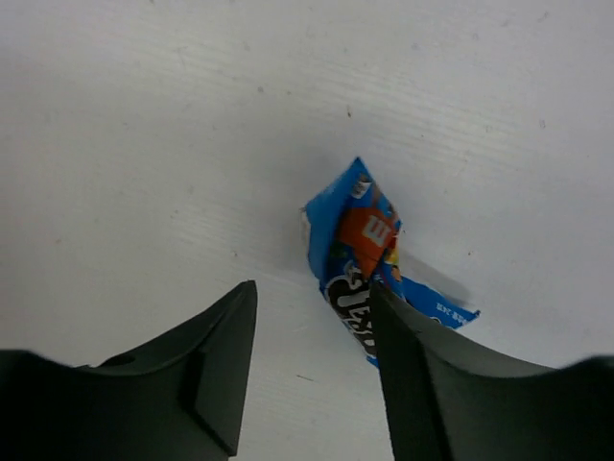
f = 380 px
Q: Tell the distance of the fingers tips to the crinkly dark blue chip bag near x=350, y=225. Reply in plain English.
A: 1.1 inches from the fingertips.
